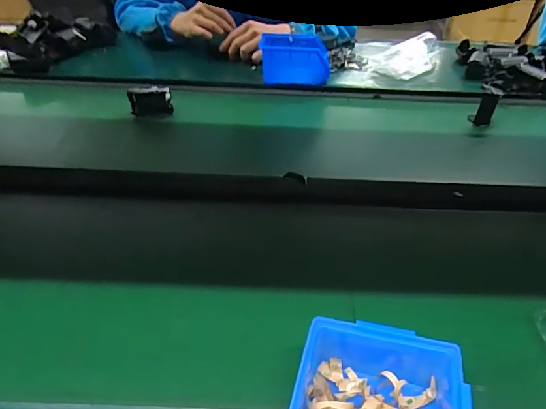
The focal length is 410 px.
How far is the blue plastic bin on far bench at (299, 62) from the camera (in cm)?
82.3
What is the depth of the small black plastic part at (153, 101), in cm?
71.0
